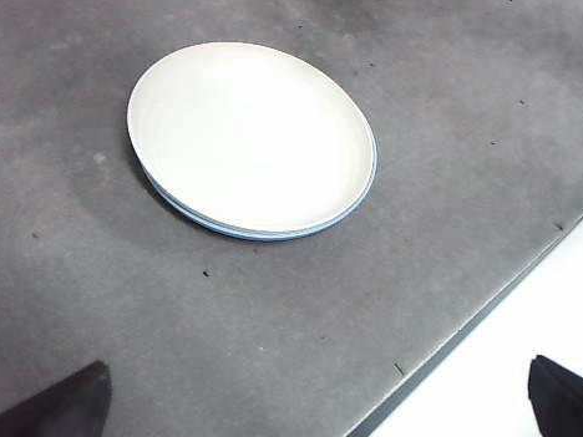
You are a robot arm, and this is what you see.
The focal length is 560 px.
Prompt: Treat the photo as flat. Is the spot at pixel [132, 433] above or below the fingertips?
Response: below

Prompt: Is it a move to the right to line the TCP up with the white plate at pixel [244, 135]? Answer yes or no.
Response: no

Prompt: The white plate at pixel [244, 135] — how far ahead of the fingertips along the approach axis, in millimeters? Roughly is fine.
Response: 385 millimeters

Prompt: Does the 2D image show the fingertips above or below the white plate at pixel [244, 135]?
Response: below

